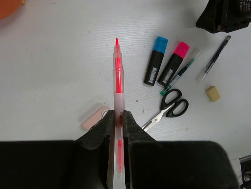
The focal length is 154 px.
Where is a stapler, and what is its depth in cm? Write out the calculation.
Position in the image: (94, 118)
Opposite edges: (83, 128), (107, 107)
Span in pixels = √((107 - 83)² + (128 - 107)²) = 32 px
Physical span ≈ 6.3 cm
Distance = focal length × physical span / span in pixels = 154 × 6.3 / 32 = 30.3 cm
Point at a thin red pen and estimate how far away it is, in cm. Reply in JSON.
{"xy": [118, 75], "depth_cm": 13.1}
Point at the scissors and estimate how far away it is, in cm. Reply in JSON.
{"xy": [168, 108], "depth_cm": 35.2}
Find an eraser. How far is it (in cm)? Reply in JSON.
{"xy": [212, 94], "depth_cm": 36.7}
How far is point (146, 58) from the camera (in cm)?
33.7
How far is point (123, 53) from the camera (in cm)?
32.6
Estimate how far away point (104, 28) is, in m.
0.32
